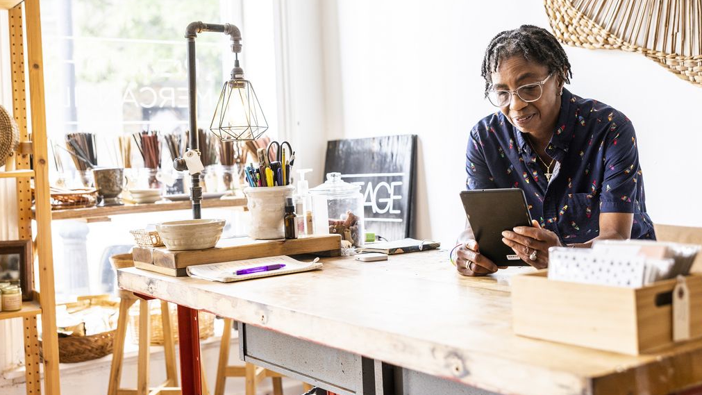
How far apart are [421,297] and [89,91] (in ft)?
8.57

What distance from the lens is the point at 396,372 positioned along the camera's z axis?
1610 mm

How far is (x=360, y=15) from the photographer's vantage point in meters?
3.83

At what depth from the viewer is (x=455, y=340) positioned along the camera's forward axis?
124 centimetres

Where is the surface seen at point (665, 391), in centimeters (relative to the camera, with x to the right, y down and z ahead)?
(43, 27, 105)

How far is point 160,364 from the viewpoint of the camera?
352cm

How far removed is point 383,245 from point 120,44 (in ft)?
6.65

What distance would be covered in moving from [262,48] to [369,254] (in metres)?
2.02

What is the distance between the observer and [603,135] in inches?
86.6

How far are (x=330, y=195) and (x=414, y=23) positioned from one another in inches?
50.2

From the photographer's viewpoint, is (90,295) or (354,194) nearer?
(354,194)

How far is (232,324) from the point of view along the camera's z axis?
3.63 meters

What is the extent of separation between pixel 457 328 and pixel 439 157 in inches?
83.1

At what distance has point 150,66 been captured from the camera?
153 inches

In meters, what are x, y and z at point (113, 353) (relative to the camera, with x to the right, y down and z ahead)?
(-0.96, 0.63, 3.12)

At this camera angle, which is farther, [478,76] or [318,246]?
[478,76]

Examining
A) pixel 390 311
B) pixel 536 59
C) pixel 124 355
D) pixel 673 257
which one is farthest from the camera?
pixel 124 355

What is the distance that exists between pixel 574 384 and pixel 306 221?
1.52 metres

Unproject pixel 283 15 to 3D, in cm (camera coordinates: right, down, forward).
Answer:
(-35, -94, 395)

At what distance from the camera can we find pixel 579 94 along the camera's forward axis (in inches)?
108

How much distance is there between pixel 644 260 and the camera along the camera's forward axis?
112 centimetres

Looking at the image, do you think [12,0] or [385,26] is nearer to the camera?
[12,0]

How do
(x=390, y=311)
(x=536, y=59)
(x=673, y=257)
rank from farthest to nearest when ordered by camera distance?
(x=536, y=59), (x=390, y=311), (x=673, y=257)
